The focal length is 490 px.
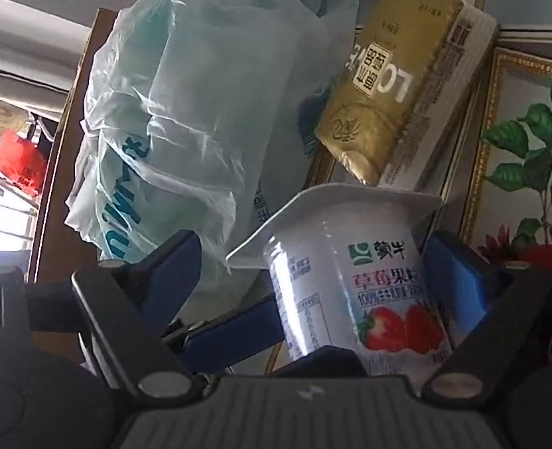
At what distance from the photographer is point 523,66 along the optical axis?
16.1cm

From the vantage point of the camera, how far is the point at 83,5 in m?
1.59

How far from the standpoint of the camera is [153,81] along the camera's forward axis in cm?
25.5

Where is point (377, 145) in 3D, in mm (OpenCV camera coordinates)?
(36, -28, 174)

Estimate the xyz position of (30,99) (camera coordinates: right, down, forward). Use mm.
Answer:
(-948, -436, 1701)

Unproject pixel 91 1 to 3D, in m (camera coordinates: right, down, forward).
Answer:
(-0.699, -0.789, 1.617)

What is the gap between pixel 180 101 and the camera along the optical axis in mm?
244

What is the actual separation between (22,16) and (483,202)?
180.3 cm

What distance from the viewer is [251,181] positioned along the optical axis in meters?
0.24

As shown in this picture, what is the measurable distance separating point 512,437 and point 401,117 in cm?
13.1

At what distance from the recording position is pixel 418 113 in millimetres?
168

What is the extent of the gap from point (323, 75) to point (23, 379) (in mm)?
210

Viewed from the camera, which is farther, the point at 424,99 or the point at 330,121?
the point at 330,121

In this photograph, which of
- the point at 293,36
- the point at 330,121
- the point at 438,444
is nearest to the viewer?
the point at 438,444

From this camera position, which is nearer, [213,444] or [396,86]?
[213,444]

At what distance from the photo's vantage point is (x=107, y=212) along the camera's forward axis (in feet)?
0.93

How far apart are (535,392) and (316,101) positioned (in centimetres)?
20.2

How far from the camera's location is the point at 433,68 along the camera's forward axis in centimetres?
16.0

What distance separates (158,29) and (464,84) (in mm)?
167

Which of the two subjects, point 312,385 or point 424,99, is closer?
point 312,385

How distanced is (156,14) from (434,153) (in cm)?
17.1

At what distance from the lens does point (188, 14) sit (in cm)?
23.8

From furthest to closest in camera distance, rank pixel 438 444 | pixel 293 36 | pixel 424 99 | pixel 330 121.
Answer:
pixel 293 36 > pixel 330 121 > pixel 424 99 > pixel 438 444
